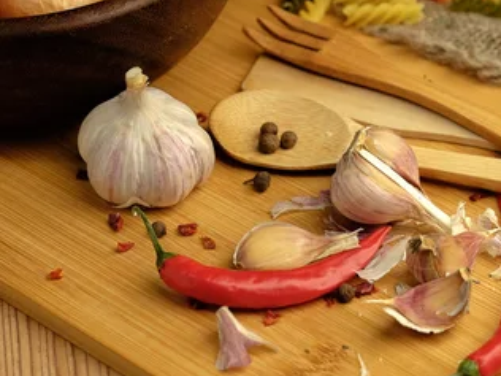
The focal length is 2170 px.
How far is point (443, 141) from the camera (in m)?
0.906
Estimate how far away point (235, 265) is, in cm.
82.7
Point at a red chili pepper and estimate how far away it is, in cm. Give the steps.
Location: (262, 283)
Opposite edges: (160, 276), (367, 264)
Span in pixels = √((367 - 160)² + (276 - 264)²) = 207 px
Physical span ≈ 7.7 cm
Depth = focal length · physical span / span in pixels = 2170 · 7.7 / 207 = 80.7 cm
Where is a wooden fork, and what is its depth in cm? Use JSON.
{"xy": [411, 88], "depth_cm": 91.7}
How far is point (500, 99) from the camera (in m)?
0.935
